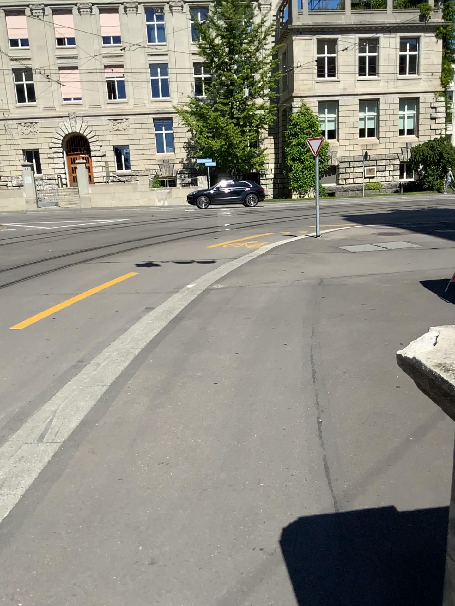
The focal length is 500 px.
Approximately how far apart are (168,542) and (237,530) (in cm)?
28

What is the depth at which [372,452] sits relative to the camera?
2578mm

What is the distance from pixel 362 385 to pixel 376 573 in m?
1.67

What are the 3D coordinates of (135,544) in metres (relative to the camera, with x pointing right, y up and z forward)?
(-0.37, -0.97, 2.02)

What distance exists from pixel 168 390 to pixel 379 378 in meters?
1.47

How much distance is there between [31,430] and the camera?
3076 millimetres

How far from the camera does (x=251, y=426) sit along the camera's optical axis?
2934 mm

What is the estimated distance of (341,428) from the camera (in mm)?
2842

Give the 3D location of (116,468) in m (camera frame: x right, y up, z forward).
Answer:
(-0.58, -0.87, 2.60)

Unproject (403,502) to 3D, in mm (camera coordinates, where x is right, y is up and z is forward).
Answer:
(754, -868, 2182)

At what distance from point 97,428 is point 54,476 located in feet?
1.64

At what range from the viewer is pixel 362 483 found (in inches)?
91.7

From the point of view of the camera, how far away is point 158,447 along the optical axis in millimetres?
2781

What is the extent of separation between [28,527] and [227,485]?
0.89 m

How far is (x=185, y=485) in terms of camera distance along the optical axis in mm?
2395

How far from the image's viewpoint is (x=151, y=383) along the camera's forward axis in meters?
3.69

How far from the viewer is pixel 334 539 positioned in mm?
1979
